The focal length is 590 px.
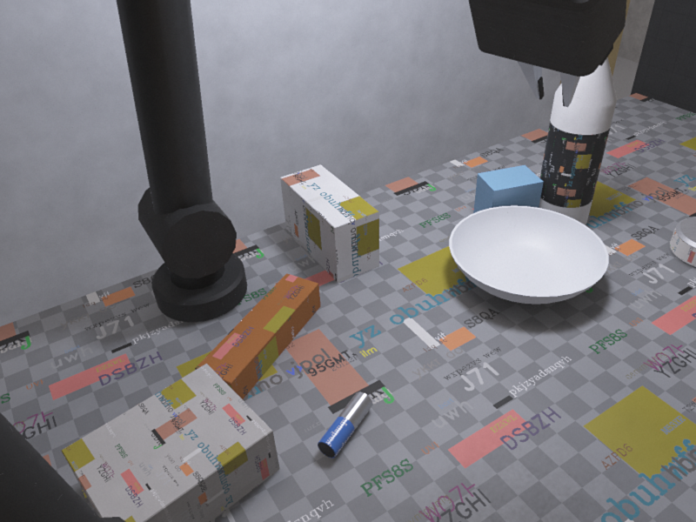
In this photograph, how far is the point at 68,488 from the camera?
257 mm

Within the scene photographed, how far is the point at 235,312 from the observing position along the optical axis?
0.738 m

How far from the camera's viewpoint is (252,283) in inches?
30.82

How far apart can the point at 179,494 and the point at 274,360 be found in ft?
0.694

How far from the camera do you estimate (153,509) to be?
0.467m

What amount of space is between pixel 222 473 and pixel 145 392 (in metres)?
0.183

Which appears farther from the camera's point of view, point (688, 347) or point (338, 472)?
point (688, 347)

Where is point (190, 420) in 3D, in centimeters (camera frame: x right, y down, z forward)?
(-14.2, 14.4, 53.5)

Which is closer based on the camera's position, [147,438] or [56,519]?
[56,519]

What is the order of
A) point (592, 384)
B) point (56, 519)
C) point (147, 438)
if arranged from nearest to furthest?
point (56, 519) < point (147, 438) < point (592, 384)

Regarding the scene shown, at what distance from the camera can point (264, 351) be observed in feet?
2.099

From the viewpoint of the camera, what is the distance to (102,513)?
0.466 meters

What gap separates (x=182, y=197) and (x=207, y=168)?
0.044m

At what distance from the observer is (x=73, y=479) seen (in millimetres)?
559

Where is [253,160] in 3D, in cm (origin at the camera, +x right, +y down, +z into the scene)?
(-16.9, -18.0, 106.0)

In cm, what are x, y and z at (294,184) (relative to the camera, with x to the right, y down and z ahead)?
(-7.3, -10.5, 81.0)

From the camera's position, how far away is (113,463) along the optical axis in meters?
0.502

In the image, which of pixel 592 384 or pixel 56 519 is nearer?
pixel 56 519

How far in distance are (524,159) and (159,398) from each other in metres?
0.736

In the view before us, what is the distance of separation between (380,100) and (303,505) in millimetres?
820

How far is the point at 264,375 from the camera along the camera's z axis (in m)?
0.653

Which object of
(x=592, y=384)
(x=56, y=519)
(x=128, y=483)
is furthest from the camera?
(x=592, y=384)

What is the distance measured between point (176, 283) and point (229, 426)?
0.253 m
